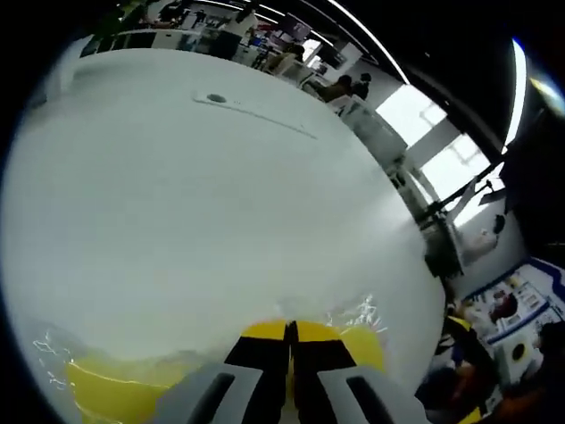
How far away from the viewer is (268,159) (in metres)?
0.260

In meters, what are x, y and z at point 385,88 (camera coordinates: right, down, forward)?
(2.851, -3.671, 4.001)

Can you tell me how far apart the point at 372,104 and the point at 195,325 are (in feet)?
19.565

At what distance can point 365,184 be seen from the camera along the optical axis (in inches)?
17.26

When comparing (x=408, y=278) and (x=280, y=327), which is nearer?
(x=280, y=327)

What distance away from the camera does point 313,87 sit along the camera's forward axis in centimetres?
274.4

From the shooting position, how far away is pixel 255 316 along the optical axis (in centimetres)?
12.6

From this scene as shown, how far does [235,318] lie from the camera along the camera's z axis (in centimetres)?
11.7

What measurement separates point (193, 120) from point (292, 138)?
0.193 metres

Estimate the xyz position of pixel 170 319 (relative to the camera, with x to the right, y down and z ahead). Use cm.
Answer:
(-7.5, 6.7, 9.2)

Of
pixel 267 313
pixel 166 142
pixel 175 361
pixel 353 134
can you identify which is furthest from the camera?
pixel 353 134

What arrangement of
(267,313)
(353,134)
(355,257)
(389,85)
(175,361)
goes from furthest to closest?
(389,85)
(353,134)
(355,257)
(267,313)
(175,361)

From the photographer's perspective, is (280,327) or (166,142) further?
(166,142)

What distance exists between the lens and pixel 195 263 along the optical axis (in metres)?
0.126

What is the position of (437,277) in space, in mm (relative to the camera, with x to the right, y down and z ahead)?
(529, 207, 453)

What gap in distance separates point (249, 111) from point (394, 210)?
0.452 meters

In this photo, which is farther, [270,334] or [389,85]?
[389,85]

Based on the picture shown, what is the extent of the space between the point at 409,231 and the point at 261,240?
1.609 ft

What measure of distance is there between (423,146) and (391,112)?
4.302ft

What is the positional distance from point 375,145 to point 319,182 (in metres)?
0.771

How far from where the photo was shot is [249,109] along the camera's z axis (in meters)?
0.339

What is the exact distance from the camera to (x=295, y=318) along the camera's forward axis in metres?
0.142

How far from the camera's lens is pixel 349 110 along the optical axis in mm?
930
